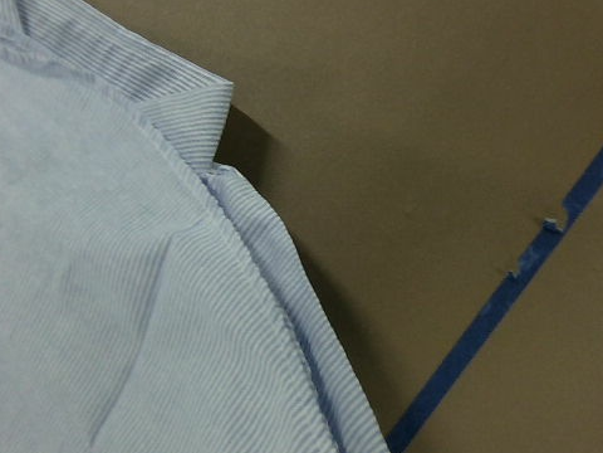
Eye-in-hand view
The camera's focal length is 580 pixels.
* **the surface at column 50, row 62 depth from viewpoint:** 26.8 cm
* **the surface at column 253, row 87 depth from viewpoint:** 28.0 cm
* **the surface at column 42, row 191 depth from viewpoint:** 25.1 cm
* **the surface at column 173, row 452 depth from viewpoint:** 19.8 cm
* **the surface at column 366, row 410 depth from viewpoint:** 17.5 cm
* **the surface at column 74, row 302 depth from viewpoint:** 23.4 cm
